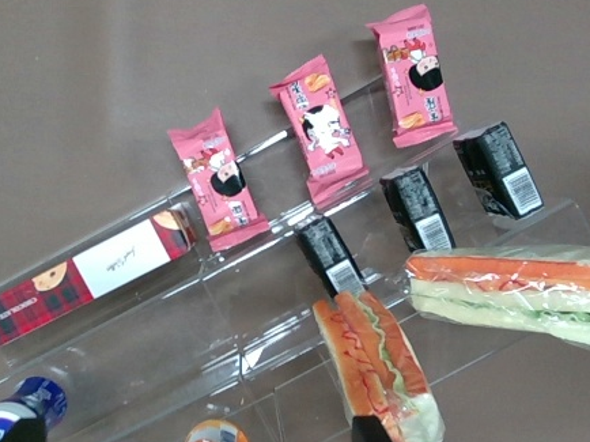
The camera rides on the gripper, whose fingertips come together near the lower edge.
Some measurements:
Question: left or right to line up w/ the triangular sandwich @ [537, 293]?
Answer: Right.

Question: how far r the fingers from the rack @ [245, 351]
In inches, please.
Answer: 15.9 inches.

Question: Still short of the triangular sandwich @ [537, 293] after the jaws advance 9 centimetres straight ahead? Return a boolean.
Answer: True

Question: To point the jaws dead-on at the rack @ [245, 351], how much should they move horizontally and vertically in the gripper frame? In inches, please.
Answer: Right by 0.6 inches, then down by 4.5 inches.

